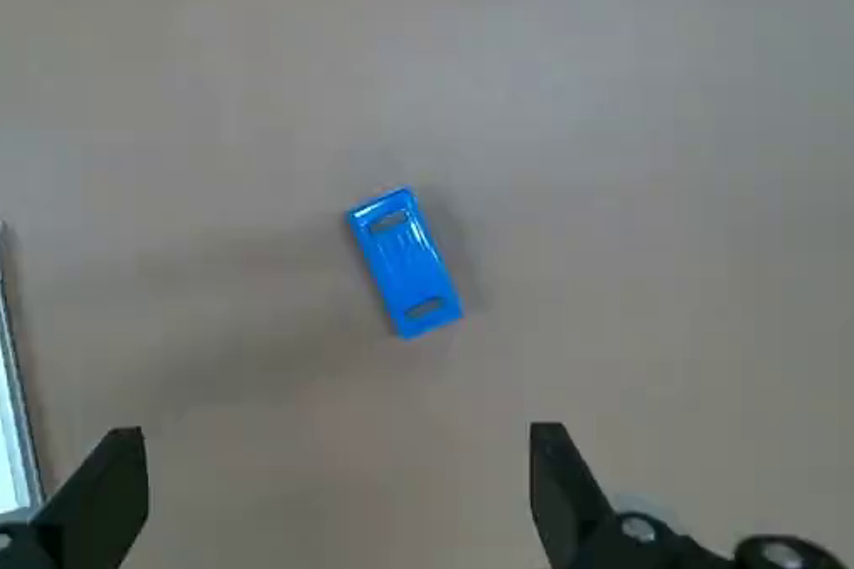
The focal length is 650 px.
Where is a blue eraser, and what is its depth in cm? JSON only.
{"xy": [408, 271], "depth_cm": 49.2}
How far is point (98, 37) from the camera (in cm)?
52.7
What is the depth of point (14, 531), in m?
0.101
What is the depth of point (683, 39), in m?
0.501
